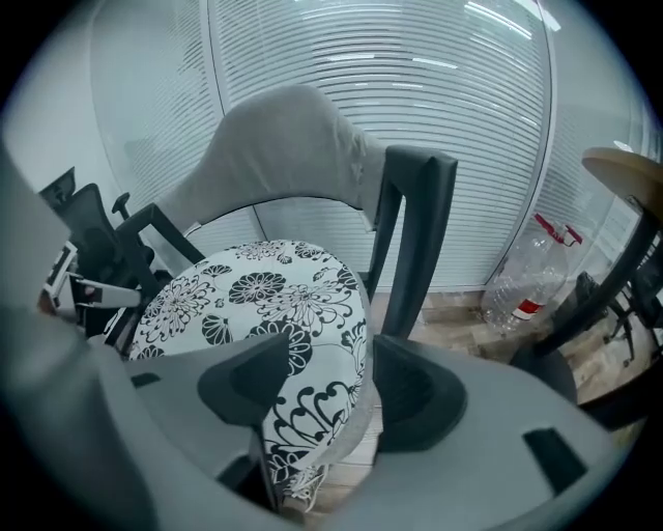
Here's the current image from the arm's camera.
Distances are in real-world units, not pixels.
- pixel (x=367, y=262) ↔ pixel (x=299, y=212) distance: 0.331 m
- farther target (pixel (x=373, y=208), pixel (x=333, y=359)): Pixel (x=373, y=208)
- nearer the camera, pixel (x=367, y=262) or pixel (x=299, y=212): Pixel (x=299, y=212)
